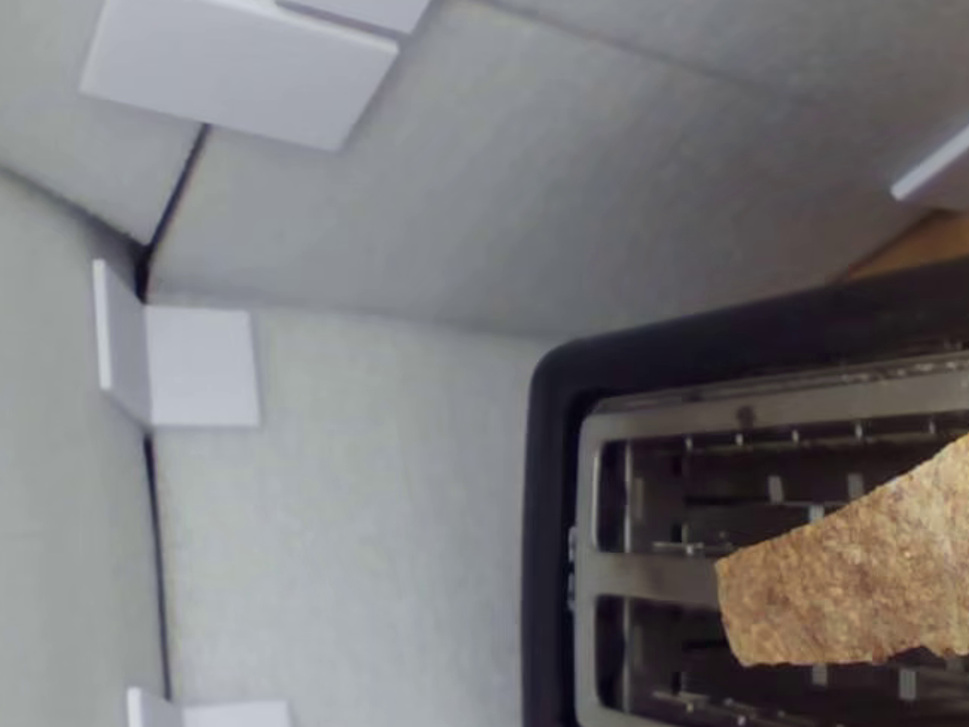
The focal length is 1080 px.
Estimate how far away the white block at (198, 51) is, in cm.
45.8
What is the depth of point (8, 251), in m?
0.509
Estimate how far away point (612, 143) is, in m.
0.574
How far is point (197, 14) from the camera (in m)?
0.443
